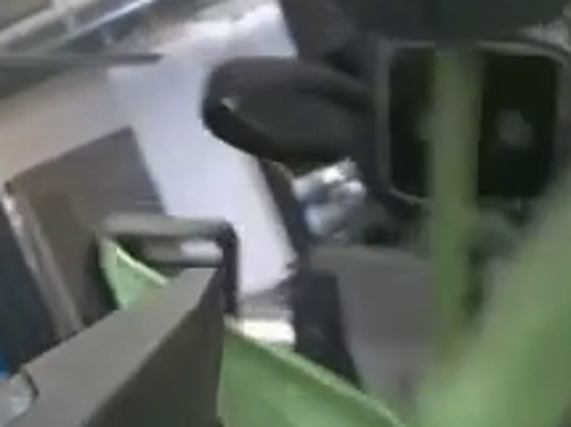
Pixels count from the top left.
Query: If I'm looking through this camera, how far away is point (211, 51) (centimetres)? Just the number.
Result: 479.1
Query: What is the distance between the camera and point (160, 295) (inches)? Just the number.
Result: 3.8
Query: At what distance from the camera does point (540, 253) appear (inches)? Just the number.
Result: 3.8
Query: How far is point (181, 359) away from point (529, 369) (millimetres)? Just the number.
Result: 41
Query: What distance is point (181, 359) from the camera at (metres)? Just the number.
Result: 0.088
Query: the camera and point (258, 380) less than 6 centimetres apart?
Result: no
